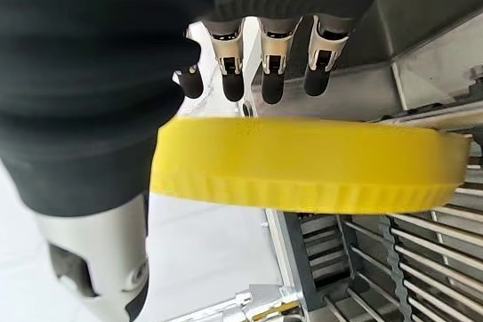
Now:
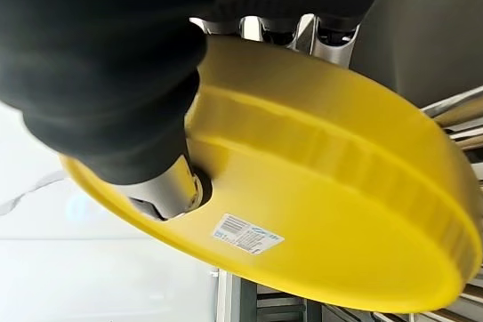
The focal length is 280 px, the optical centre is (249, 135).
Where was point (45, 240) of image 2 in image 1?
hidden
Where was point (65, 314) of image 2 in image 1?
[160, 285]
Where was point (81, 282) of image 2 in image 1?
[163, 259]
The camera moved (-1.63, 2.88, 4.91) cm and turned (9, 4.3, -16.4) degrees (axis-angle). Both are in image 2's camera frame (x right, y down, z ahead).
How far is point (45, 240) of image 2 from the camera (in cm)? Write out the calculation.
In image 1: hidden, so can't triangulate
Depth by eye ≈ 37.3 cm
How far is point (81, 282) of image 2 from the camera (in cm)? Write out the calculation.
In image 1: (163, 259)
Lens distortion: small
Corrected for the turn = (163, 259) rotated by (-9, -4.3, 16.4) degrees = (89, 283)
Disparity in x = 89 - 81 = 8 px, too small to triangulate
Depth by eye ≈ 37.6 cm
